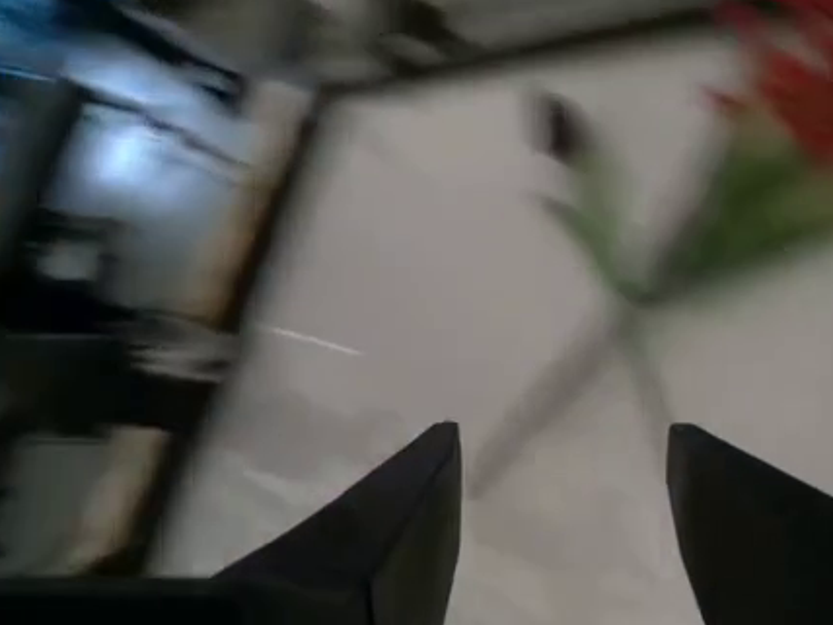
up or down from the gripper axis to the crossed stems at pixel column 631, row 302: Down
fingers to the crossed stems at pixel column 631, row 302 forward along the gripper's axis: 10 inches
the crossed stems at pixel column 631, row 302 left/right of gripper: Right
